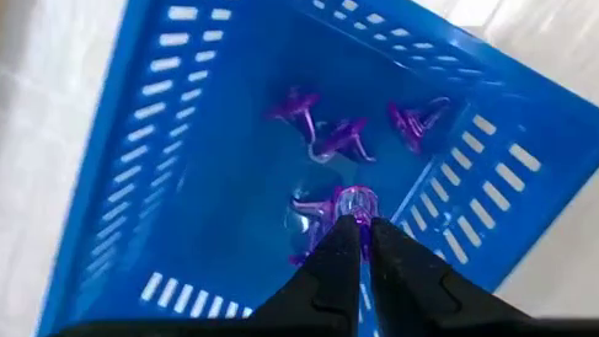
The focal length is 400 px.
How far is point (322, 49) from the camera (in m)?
0.135
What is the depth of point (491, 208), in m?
0.118
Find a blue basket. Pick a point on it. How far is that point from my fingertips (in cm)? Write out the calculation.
Where the fingertips would meet: pixel (365, 234), depth ≈ 11.0 cm
Blue basket: pixel (257, 19), depth ≈ 13.0 cm
Ahead = object depth - fingertip depth = 13.0 - 11.0 = 2.0 cm
Right of the fingertips ≈ -3.3 cm
Down from the fingertips ≈ -6.7 cm
Straight-line distance = sqrt(ahead^2 + right^2 + down^2) = sqrt(2.0^2 + (-3.3)^2 + (-6.7)^2) = 7.7 cm
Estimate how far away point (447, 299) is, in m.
0.063
